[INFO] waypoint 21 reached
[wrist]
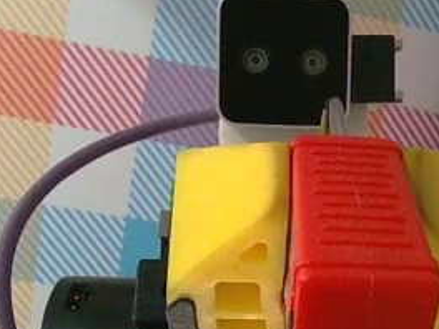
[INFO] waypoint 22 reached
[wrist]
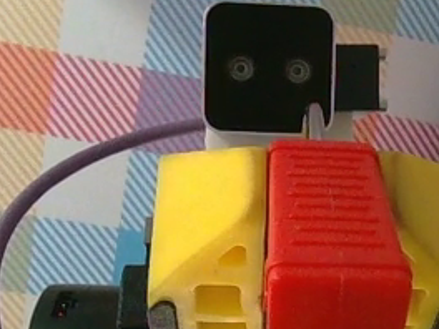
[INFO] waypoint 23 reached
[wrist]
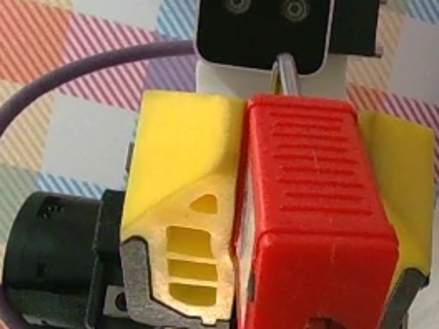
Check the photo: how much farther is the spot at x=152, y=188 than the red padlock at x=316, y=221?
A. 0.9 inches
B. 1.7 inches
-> B
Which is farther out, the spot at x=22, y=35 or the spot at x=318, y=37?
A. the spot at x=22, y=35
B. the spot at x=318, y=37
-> A
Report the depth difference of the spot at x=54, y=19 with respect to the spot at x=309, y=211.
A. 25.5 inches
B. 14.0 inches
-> A
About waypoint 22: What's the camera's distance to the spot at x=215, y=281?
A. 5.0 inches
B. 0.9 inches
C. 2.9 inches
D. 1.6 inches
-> A
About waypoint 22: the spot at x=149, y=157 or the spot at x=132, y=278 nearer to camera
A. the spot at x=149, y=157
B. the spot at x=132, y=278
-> B
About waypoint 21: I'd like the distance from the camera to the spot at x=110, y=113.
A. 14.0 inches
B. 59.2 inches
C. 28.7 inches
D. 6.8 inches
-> C
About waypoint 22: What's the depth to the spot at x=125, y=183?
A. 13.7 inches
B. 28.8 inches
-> B
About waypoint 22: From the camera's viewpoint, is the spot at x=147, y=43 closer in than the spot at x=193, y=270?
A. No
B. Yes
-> A
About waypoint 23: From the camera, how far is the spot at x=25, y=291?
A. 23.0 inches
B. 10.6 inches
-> B
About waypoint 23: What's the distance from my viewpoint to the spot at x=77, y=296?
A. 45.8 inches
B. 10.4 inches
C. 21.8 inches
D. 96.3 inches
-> B
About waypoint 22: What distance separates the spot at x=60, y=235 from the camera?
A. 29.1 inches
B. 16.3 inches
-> A
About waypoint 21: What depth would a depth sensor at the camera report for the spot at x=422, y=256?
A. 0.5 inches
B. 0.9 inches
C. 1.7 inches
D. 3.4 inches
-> D
